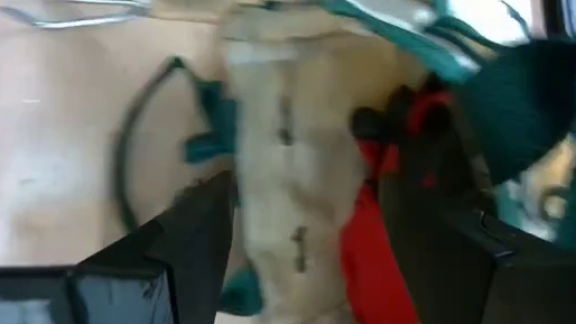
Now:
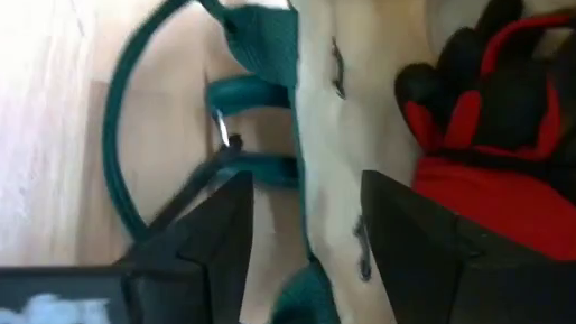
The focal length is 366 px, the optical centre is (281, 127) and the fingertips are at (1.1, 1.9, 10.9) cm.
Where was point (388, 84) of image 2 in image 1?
[341, 124]
